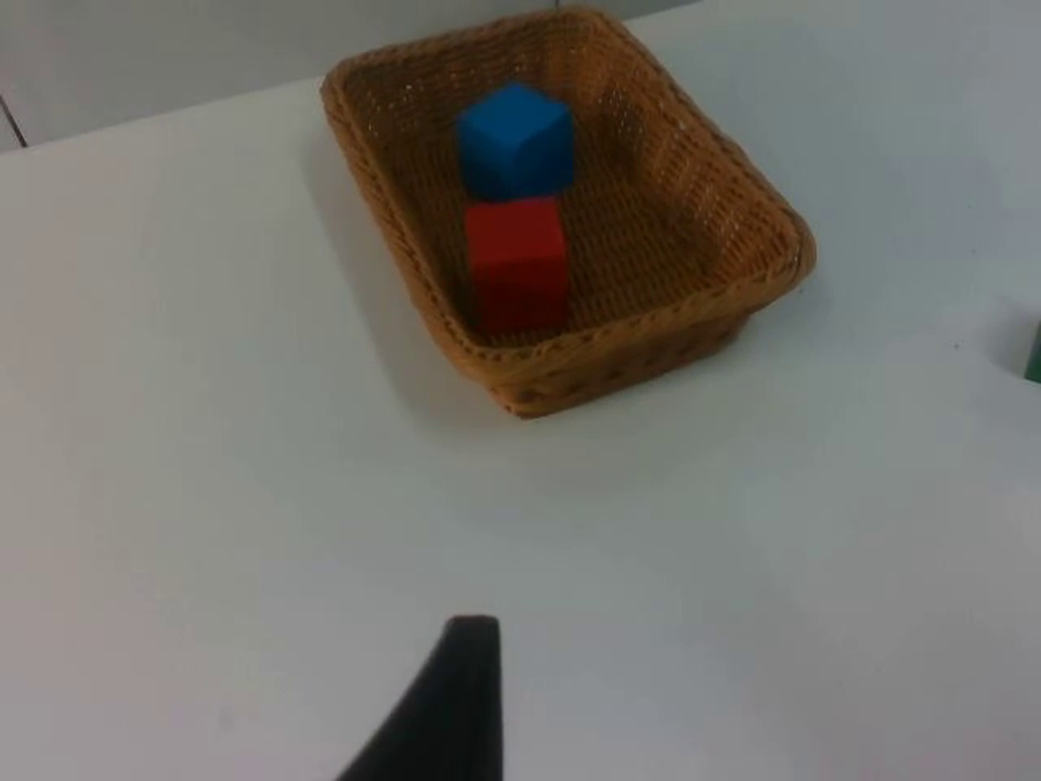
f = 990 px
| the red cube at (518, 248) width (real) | 4.9 centimetres |
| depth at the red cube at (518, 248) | 50.9 centimetres |
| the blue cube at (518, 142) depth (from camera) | 56.8 centimetres |
